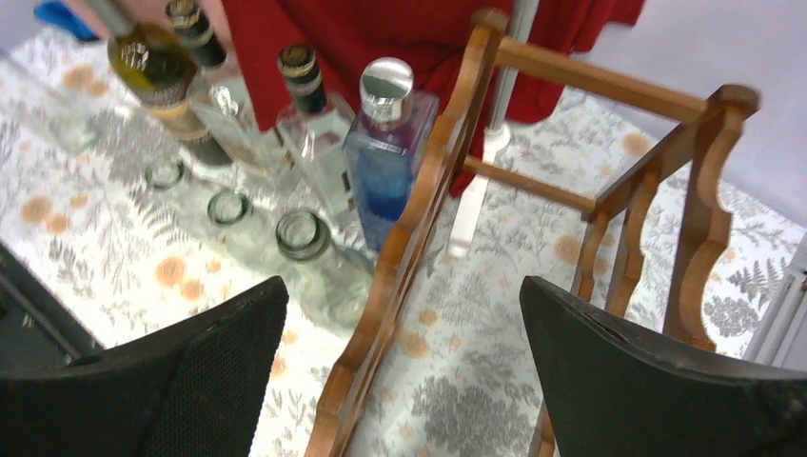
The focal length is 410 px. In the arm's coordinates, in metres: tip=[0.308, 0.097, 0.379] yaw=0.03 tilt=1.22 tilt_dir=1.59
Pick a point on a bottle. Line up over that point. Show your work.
Bottle: at (387, 135)
Spot straight below the gripper: (403, 351)
Offset right in the picture: about -0.011 m
Offset up in the picture: about 0.126 m
Picture right, in the arm's axes = (cos(yaw), sin(yaw)) = (cos(0.03), sin(0.03)) = (1.000, 0.030)
Picture up, in the arm's axes = (-sin(yaw), cos(yaw)) = (-0.030, 1.000)
Move = offset right * picture right + offset up * picture up = -0.011 * (1.000, 0.030) + 0.126 * (-0.030, 1.000) = (-0.015, 0.126) m
Goal = tip + move = (0.308, 0.097) + (-0.015, 0.126) = (0.293, 0.223) m
Distance to move = sqrt((-0.015)^2 + 0.126^2) = 0.127 m
Lined up already (within 0.02 m)? 0.127 >= 0.02, so no
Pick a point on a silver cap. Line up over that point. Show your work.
Silver cap: at (387, 76)
Spot straight below the gripper: (403, 351)
Offset right in the picture: about -0.011 m
Offset up in the picture: about 0.149 m
Picture right, in the arm's axes = (cos(yaw), sin(yaw)) = (cos(0.03), sin(0.03)) = (1.000, 0.030)
Picture up, in the arm's axes = (-sin(yaw), cos(yaw)) = (-0.030, 1.000)
Move = offset right * picture right + offset up * picture up = -0.011 * (1.000, 0.030) + 0.149 * (-0.030, 1.000) = (-0.015, 0.149) m
Goal = tip + move = (0.308, 0.097) + (-0.015, 0.149) = (0.293, 0.246) m
Distance to move = sqrt((-0.015)^2 + 0.149^2) = 0.150 m
Lined up already (within 0.02 m)? 0.150 >= 0.02, so no
